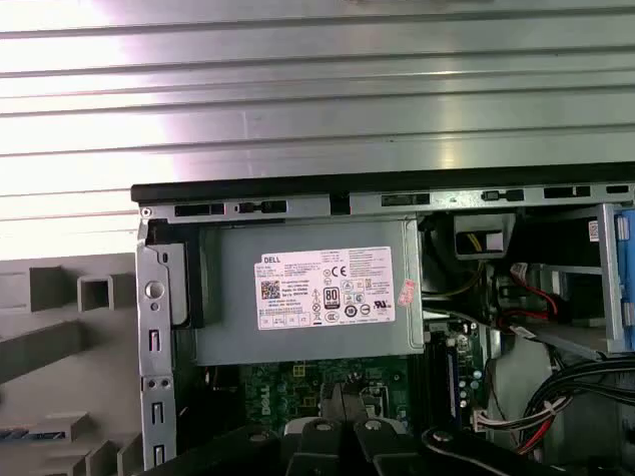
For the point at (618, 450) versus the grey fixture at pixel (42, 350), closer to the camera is the grey fixture at pixel (42, 350).
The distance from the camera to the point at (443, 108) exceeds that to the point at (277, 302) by 0.168 meters.
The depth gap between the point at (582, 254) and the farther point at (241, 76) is 0.137 meters.
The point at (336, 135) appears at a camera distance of 0.387 meters.
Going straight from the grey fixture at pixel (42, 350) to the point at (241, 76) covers 0.298 meters.
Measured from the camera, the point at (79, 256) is 0.370 meters away.
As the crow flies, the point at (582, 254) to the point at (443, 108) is 0.201 meters.
